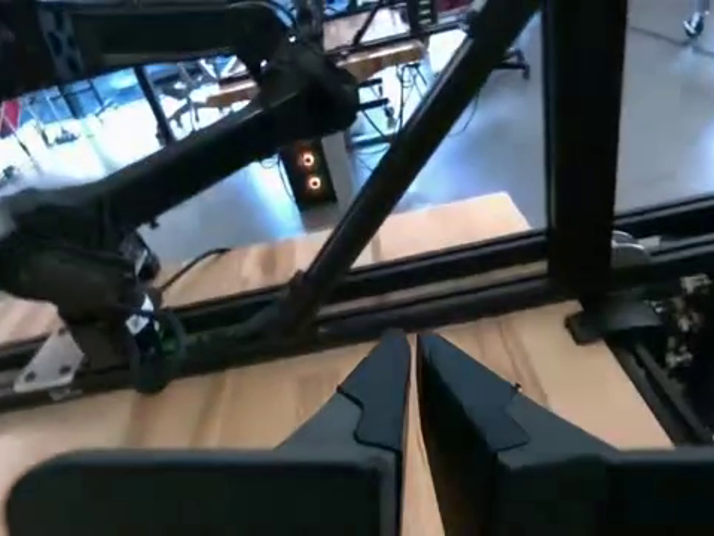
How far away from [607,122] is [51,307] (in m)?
0.55

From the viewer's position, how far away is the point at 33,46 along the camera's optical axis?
286 millimetres

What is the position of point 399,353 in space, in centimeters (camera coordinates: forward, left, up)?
(9.0, -0.8, -1.6)

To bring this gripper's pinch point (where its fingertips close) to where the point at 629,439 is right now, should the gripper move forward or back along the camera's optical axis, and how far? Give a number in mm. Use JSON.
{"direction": "forward", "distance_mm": 151}

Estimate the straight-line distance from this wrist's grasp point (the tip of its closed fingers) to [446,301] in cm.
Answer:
25.7

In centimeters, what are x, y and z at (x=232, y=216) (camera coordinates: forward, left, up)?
(243.1, 61.9, 25.7)

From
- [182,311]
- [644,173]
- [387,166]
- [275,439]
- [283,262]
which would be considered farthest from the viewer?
[644,173]

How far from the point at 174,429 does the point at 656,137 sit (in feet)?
7.18

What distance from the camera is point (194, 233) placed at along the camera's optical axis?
2.40 meters

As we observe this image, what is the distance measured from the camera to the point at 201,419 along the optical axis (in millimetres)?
349

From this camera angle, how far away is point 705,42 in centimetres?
262.3

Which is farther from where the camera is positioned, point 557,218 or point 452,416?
point 557,218

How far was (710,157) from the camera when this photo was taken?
1.73 m

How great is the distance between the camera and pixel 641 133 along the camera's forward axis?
1.99 m

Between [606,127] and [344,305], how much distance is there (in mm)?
221

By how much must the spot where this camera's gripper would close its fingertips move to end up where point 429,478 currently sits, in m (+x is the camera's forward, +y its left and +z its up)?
(0.163, -0.028, -0.100)

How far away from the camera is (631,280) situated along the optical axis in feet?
1.09

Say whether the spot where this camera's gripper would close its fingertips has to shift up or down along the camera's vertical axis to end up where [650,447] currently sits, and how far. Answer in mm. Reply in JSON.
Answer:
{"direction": "down", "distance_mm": 77}

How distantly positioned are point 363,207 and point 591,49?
5.93 inches

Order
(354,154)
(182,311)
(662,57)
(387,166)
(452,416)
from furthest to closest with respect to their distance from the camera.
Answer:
(662,57) → (354,154) → (182,311) → (387,166) → (452,416)

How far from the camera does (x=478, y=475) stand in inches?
2.49

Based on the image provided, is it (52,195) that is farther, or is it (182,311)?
(182,311)

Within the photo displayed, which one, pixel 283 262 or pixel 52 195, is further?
pixel 283 262

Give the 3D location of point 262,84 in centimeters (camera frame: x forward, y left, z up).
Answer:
(40.2, 7.8, 15.2)

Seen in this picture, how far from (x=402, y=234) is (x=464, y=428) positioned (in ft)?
1.37

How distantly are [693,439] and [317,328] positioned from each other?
0.24m

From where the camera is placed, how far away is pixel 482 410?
0.07 m
